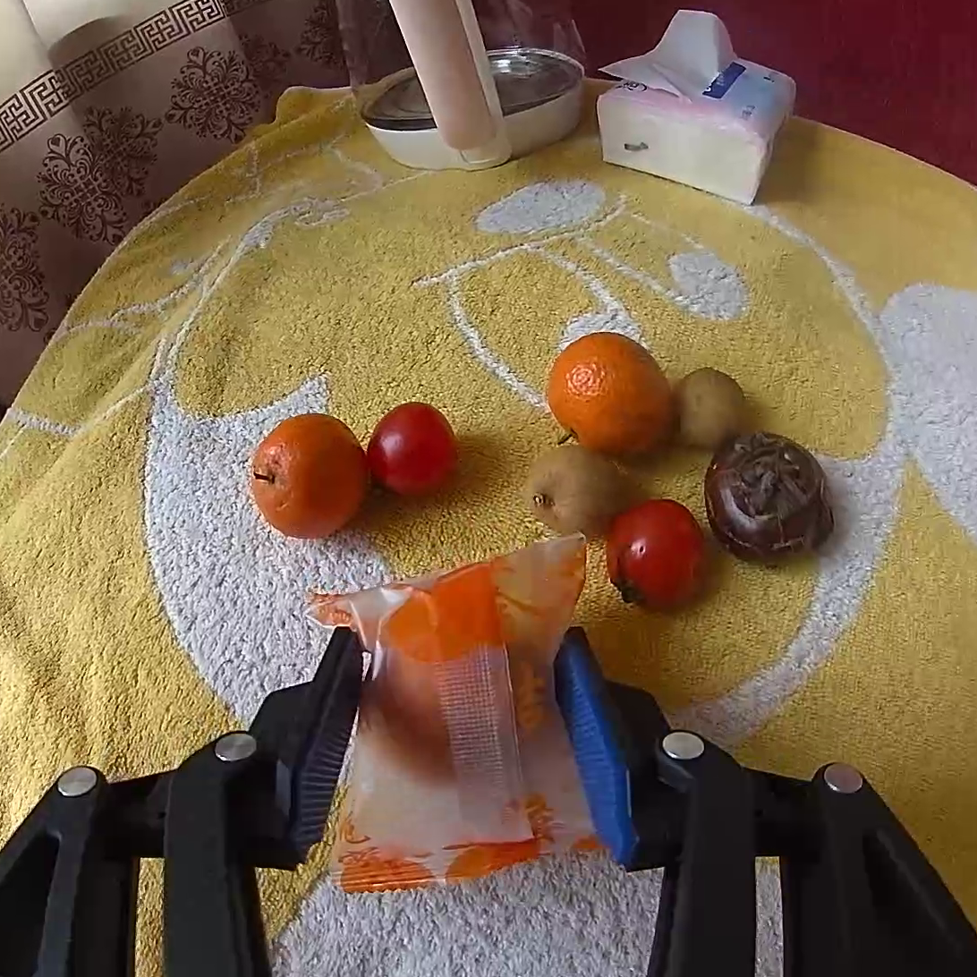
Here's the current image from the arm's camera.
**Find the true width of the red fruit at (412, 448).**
2.9 cm

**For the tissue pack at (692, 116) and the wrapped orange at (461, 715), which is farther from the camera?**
the tissue pack

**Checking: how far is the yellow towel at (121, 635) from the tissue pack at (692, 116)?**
34.7 cm

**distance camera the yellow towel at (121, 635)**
17.9 cm

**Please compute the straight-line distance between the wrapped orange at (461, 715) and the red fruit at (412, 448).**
8.6 cm

